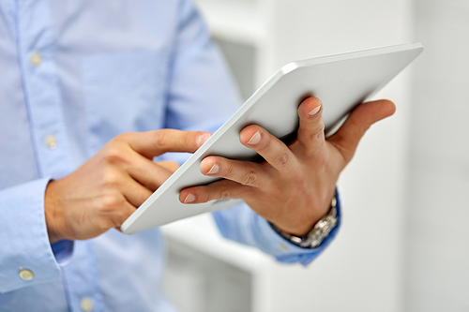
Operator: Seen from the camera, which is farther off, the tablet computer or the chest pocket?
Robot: The chest pocket.
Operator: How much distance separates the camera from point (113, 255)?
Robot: 68.1 centimeters.
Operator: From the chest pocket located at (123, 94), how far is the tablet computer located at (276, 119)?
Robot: 28.2 centimeters.
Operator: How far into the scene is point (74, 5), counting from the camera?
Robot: 67.2 centimeters.
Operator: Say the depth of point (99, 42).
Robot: 69.3 centimeters.
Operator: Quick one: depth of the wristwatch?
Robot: 62.1 centimeters.
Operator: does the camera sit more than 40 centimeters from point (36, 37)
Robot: Yes.
